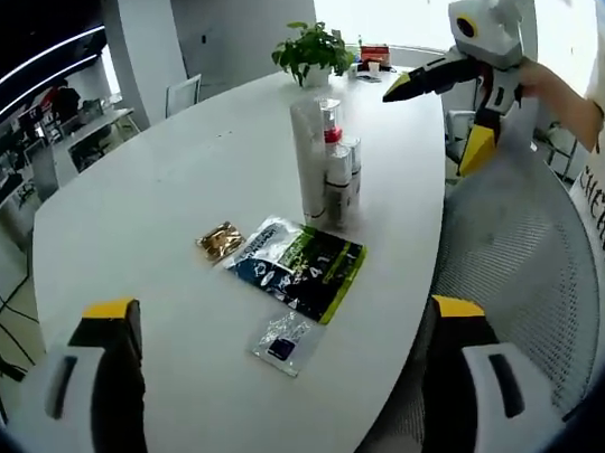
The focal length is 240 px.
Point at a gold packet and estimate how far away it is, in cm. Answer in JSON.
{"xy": [219, 241], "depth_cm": 34.5}
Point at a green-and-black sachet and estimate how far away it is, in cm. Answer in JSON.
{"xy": [296, 266], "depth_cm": 28.7}
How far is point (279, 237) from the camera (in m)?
0.330
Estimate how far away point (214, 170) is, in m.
0.519
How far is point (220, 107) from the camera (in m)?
0.979
